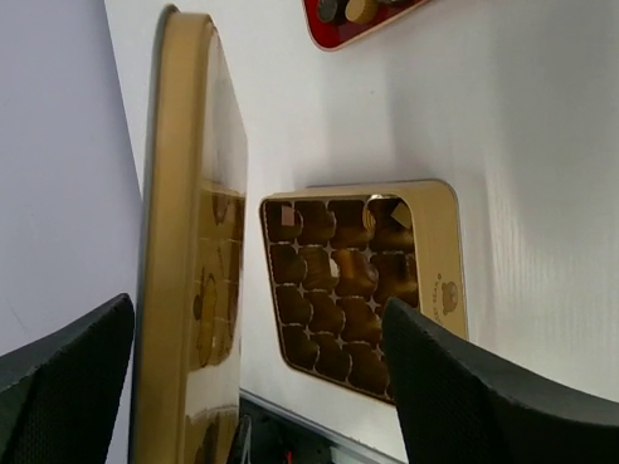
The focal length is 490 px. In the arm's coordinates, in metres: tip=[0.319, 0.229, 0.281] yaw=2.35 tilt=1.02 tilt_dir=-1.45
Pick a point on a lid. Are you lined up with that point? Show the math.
Lid: pixel (184, 410)
Where the gripper would land, going straight down: (256, 306)
Error right in the picture ≈ 0.013 m (as if seen from straight overhead; perspective puts the point's pixel left of the landing spot)
Error up in the picture ≈ -0.015 m
Picture right, in the arm's axes = (cos(yaw), sin(yaw)) = (cos(2.35), sin(2.35)) = (-0.703, 0.711)
Picture up, in the arm's axes = (-sin(yaw), cos(yaw)) = (-0.711, -0.703)
Move = error right × picture right + error up × picture up = 0.013 × (-0.703, 0.711) + (-0.015) × (-0.711, -0.703) = (0.002, 0.020) m
Goal = tip + move = (0.319, 0.229) + (0.002, 0.020) = (0.321, 0.249) m
Length of the move = √(0.002² + 0.020²) = 0.02010 m
Lined up (within 0.02 m)? 0.02010 ≥ 0.02, so no
